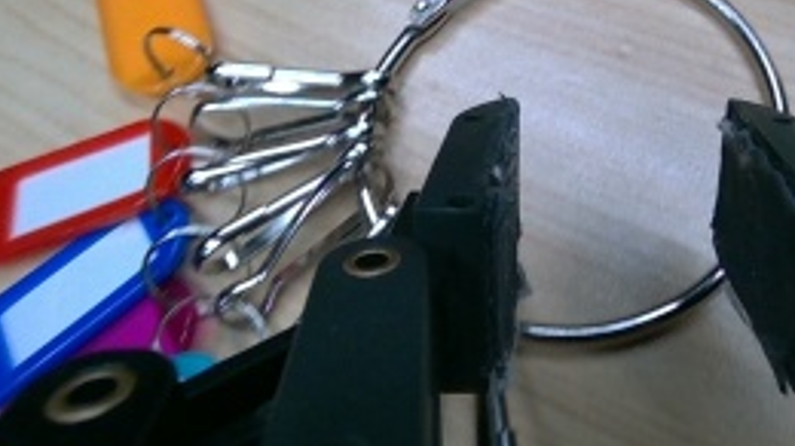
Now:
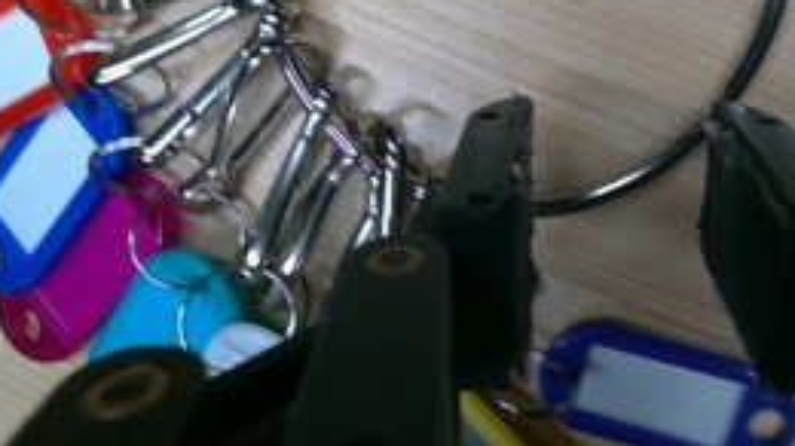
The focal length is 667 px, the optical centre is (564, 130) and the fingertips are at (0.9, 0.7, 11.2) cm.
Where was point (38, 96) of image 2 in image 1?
[117, 205]
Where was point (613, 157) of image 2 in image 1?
[642, 294]
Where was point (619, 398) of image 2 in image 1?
out of view
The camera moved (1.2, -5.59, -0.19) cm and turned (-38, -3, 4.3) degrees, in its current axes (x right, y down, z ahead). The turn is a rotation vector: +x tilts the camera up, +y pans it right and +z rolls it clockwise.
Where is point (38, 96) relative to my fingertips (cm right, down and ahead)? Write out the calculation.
In image 1: (117, 205)
Lens distortion: small
Without the rotation = (117, 205) rotated by (38, 3, -4.3) degrees = (97, -234)
Parallax in y = -234 − 96 = -330 px
Pixels from centre = -234 − 130 = -364 px
Depth = (focal length × move down − pixels from centre × move ahead) / parallax = (667 × (-5.59) − (-364) × (-0.19)) / (-330) = (-3728.53 − 69.16) / (-330) = -3797.69 / (-330) = 11.5 cm
Right of the camera = (x − centre x) × depth / focal length = (38 − 564) × 11.5 / 667 = -9.1 cm
Down from the camera = (y − centre y) × depth / focal length = (96 − 130) × 11.5 / 667 = -0.6 cm
Offset = (right, down, depth) − fingertips = (-9.1, -0.6, 11.5) − (0.9, 0.7, 11.2) = (-10.0, -1.3, 0.3) cm
Between the fingers? no
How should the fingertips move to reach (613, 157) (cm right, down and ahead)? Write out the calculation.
In image 1: (642, 294)
Lens distortion: small
Without the rotation = (642, 294) rotated by (38, 3, -4.3) degrees = (680, -179)
Parallax in y = -179 − 157 = -336 px
Pixels from centre = -179 − 130 = -309 px
Depth = (focal length × move down − pixels from centre × move ahead) / parallax = (667 × (-5.59) − (-309) × (-0.19)) / (-336) = (-3728.53 − 58.71) / (-336) = -3787.24 / (-336) = 11.3 cm
Right of the camera = (x − centre x) × depth / focal length = (613 − 564) × 11.3 / 667 = 0.8 cm
Down from the camera = (y − centre y) × depth / focal length = (157 − 130) × 11.3 / 667 = 0.5 cm
Offset = (right, down, depth) − fingertips = (0.8, 0.5, 11.3) − (0.9, 0.7, 11.2) = (-0.1, -0.2, 0.1) cm
Between the fingers? yes
